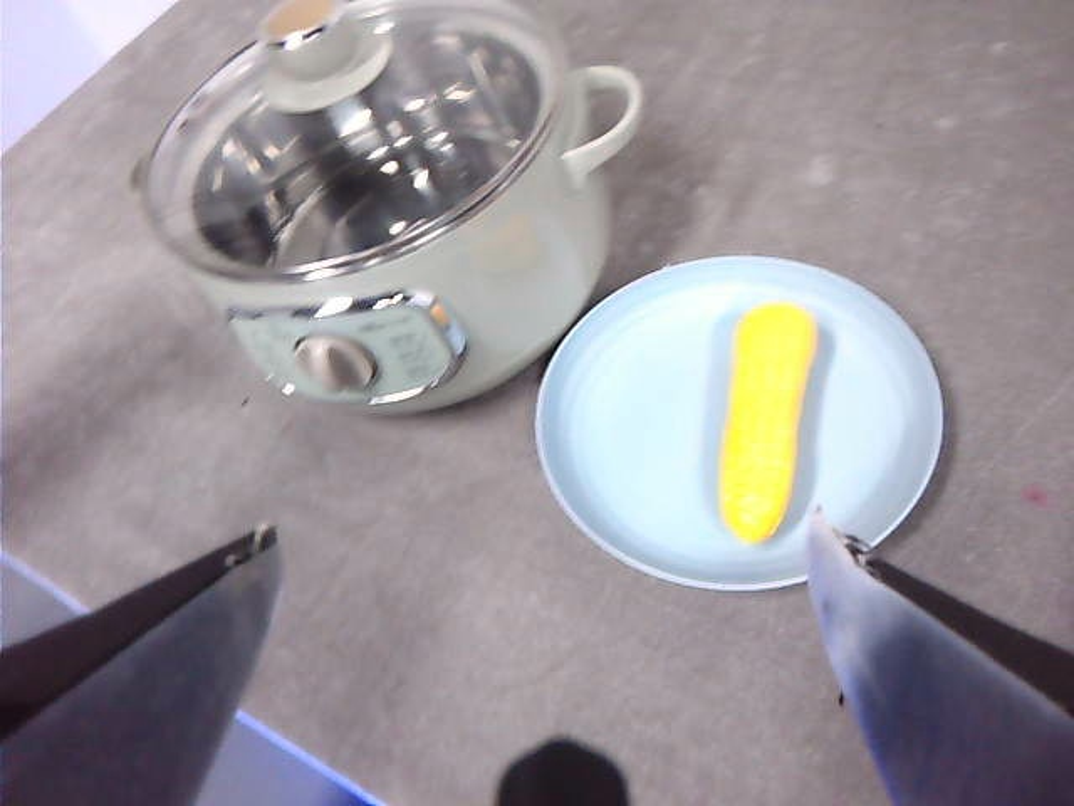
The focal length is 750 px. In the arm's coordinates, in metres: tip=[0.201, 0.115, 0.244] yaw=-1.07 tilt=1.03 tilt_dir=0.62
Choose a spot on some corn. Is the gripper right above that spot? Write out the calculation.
Corn: pixel (767, 422)
Where the gripper would land: (654, 797)
Gap right in the image ≈ 0.070 m
Gap up in the image ≈ 0.152 m
Image right, in the arm's axes = (cos(yaw), sin(yaw)) = (cos(-1.07), sin(-1.07)) = (0.480, -0.877)
Image up, in the arm's axes = (-sin(yaw), cos(yaw)) = (0.877, 0.480)
Move = gap right · image right + gap up · image up = 0.070 · (0.480, -0.877) + 0.152 · (0.877, 0.480) = (0.167, 0.012) m
New position = tip + move = (0.201, 0.115) + (0.167, 0.012) = (0.368, 0.127) m
Distance to move = √(0.167² + 0.012²) = 0.167 m
Lined up (within 0.02 m)? 0.167 ≥ 0.02, so no
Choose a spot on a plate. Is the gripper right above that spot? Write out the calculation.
Plate: pixel (638, 422)
Where the gripper would land: (654, 797)
Gap right in the image ≈ 0.007 m (measured in the arm's xy plane; from this camera angle, the point appears left of the landing spot)
Gap up in the image ≈ 0.182 m
Image right, in the arm's axes = (cos(yaw), sin(yaw)) = (cos(-1.07), sin(-1.07)) = (0.480, -0.877)
Image up, in the arm's axes = (-sin(yaw), cos(yaw)) = (0.877, 0.480)
Move = gap right · image right + gap up · image up = 0.007 · (0.480, -0.877) + 0.182 · (0.877, 0.480) = (0.163, 0.081) m
New position = tip + move = (0.201, 0.115) + (0.163, 0.081) = (0.364, 0.196) m
Distance to move = √(0.163² + 0.081²) = 0.182 m
Lined up (within 0.02 m)? 0.182 ≥ 0.02, so no
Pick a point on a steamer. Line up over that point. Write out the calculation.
Steamer: pixel (505, 252)
Where the gripper would land: (654, 797)
Gap right in the image ≈ -0.046 m
Gap up in the image ≈ 0.224 m
Image right, in the arm's axes = (cos(yaw), sin(yaw)) = (cos(-1.07), sin(-1.07)) = (0.480, -0.877)
Image up, in the arm's axes = (-sin(yaw), cos(yaw)) = (0.877, 0.480)
Move = gap right · image right + gap up · image up = -0.046 · (0.480, -0.877) + 0.224 · (0.877, 0.480) = (0.174, 0.148) m
New position = tip + move = (0.201, 0.115) + (0.174, 0.148) = (0.375, 0.263) m
Distance to move = √(0.174² + 0.148²) = 0.228 m
Lined up to begin with (within 0.02 m)? 0.228 ≥ 0.02, so no
